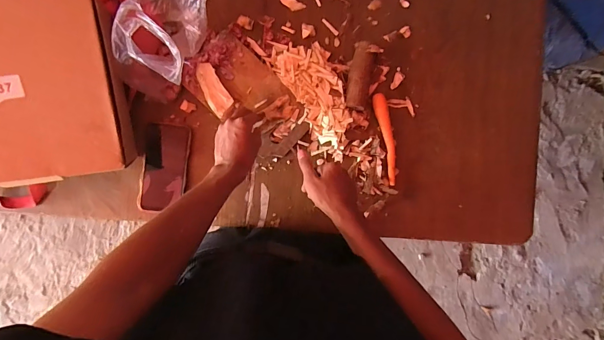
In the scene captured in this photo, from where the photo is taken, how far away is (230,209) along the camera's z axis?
641 millimetres

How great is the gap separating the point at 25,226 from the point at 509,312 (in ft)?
6.808

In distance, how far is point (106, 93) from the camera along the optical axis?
503mm

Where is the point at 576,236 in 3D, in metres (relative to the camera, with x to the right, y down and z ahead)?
(1.354, 0.328, 1.577)

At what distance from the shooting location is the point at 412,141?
68.5cm

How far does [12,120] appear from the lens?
47.9 centimetres

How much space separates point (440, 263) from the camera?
4.835 ft

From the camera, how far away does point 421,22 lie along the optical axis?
67.9 cm

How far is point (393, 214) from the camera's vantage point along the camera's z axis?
0.678 m

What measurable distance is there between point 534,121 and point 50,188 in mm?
985

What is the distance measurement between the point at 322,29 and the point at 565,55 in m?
1.493

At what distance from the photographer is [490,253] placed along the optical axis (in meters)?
1.514

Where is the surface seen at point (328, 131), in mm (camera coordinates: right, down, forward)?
(54, -76, 647)

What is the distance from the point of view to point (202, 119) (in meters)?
0.642

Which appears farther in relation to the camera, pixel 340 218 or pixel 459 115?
pixel 459 115

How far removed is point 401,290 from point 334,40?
1.628 ft

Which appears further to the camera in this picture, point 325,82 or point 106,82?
point 325,82

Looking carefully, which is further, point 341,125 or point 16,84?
point 341,125

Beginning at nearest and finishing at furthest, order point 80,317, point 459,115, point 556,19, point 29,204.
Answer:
point 80,317 → point 29,204 → point 459,115 → point 556,19

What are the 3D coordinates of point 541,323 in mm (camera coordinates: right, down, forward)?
(1137, 725, 1529)

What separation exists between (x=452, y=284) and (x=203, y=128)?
1.348 meters

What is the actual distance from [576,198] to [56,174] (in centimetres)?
202.8

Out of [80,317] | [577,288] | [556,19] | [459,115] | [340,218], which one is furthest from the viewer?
[577,288]
